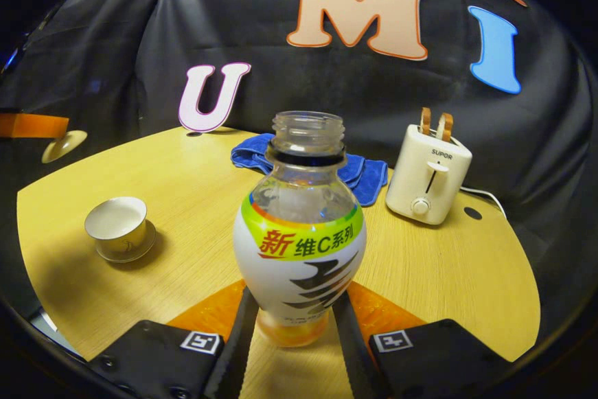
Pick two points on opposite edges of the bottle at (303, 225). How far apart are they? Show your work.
Physical size ≈ 5.4 cm
Opposite edges: (234, 241), (362, 213)
Size in the image = √((362 - 234)² + (241 - 213)²) = 131 px
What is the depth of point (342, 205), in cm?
8.5
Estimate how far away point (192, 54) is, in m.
0.650
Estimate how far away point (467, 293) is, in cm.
20.1
